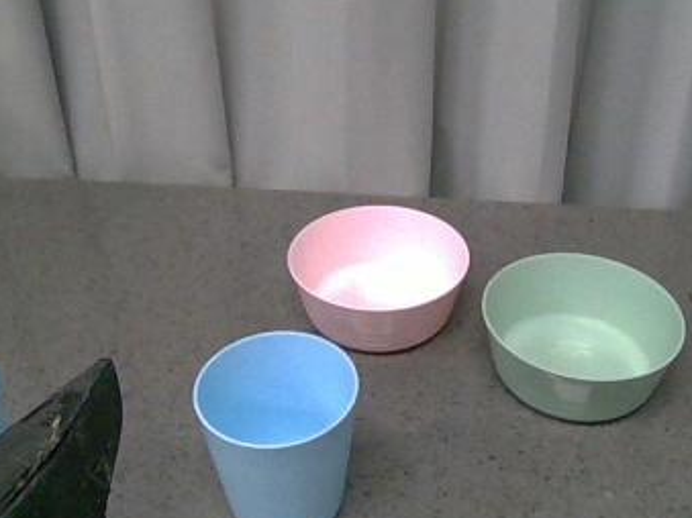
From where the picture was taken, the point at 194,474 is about 45.2 cm away.
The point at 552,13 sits 58.7 cm from the camera.
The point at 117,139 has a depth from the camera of 69.2 cm.
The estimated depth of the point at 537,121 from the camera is 64.3 cm.
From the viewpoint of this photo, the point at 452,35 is 64.0 cm away.
